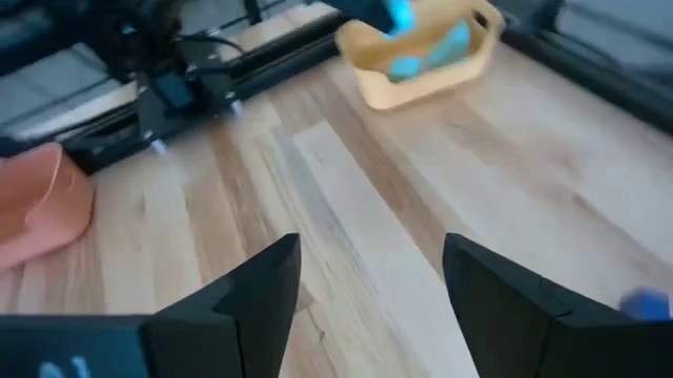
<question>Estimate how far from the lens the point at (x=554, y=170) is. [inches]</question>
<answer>11.3 inches</answer>
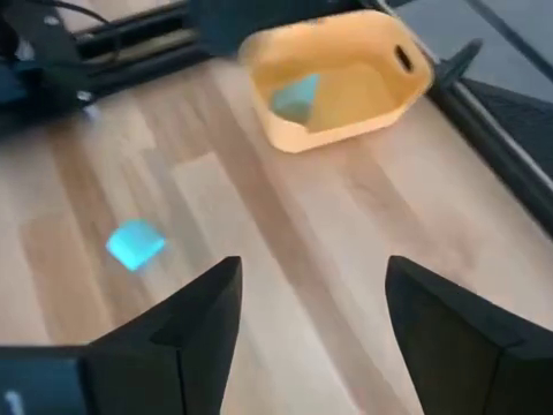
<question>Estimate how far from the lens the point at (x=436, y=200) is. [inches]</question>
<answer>13.3 inches</answer>
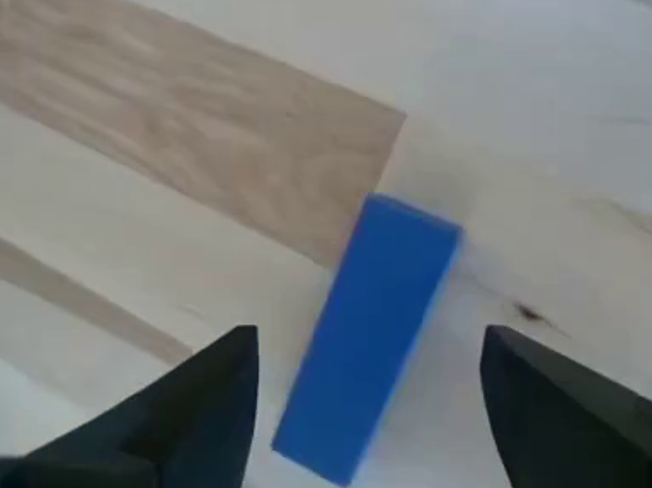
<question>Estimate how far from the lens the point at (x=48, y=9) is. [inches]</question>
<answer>6.6 inches</answer>
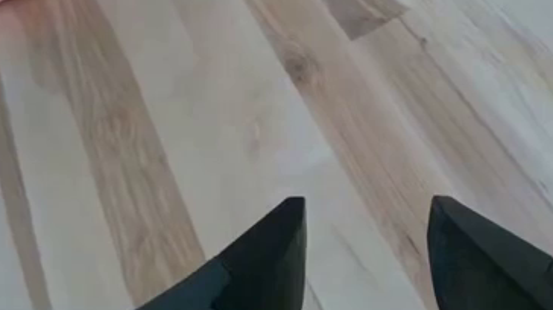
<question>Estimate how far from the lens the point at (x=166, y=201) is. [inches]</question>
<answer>11.5 inches</answer>
